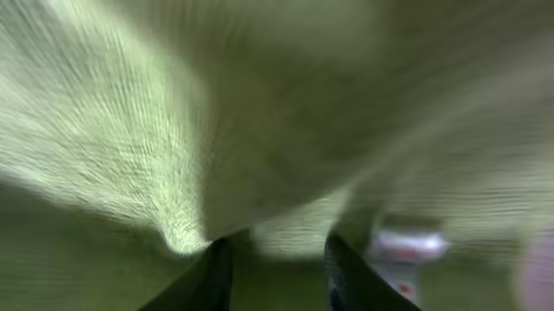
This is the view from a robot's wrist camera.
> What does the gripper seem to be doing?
Handling a piece of fabric
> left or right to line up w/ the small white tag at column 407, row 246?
right
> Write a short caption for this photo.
Blurry close-up of cloth near a gripper
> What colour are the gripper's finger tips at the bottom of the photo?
Black
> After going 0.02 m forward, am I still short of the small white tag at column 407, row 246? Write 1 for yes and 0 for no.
0
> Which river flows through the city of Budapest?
The Danube flows through Budapest.
